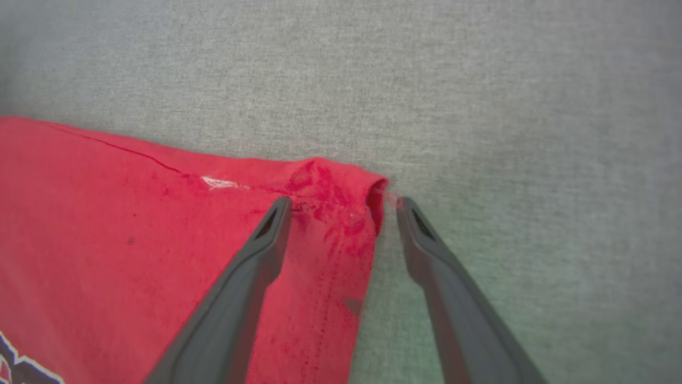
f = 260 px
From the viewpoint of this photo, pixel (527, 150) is 10.4 centimeters away.
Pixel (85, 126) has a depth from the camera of 15.5 centimeters.
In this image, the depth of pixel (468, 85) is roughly 11.4 centimeters.
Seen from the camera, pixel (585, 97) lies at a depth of 10.5 centimeters.
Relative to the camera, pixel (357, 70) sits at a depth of 12.6 centimeters.
